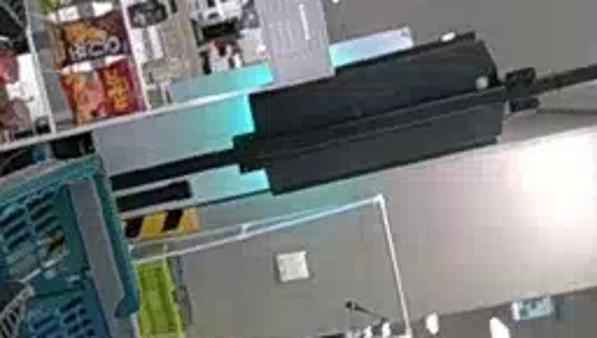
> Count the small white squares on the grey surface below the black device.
There is one small white square.
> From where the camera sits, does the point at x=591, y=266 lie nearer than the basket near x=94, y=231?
No
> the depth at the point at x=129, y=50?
It's roughly 1.53 meters from the lens.
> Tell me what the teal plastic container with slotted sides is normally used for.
It is normally used for holding and carrying items.
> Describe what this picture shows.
A blurry, tilted view of what looks like a shop or storage area shows a long black device across the middle, snack-like packets on a shelf at the upper left, and teal and lime-green plastic containers at the lower left.
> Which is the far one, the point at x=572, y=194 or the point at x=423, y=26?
The point at x=423, y=26 is more distant.
